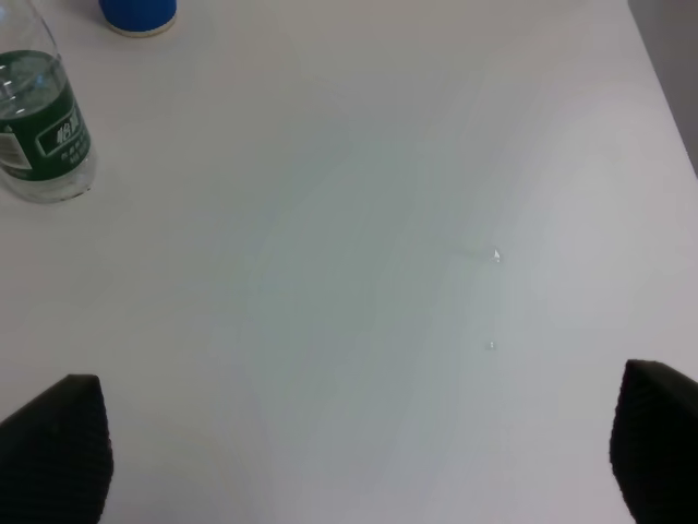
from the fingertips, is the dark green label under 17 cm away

no

